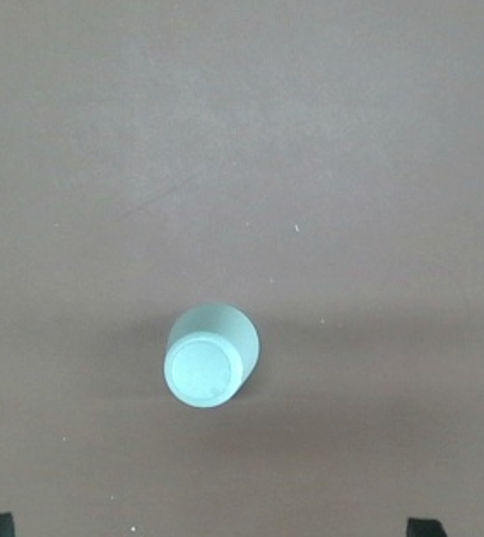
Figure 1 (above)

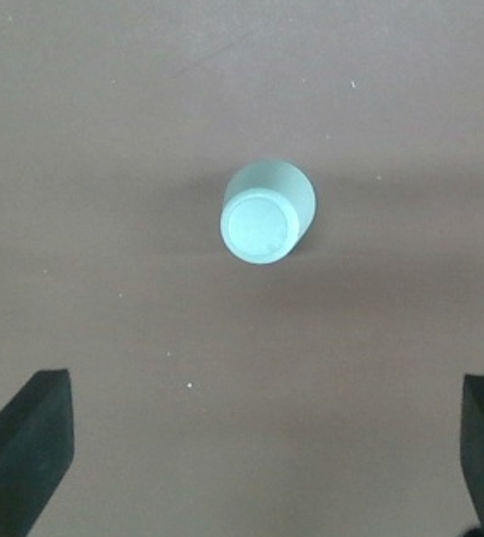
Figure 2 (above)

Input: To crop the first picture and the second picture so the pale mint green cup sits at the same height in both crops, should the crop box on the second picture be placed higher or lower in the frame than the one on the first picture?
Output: Higher.
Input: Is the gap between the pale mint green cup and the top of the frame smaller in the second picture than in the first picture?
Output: Yes.
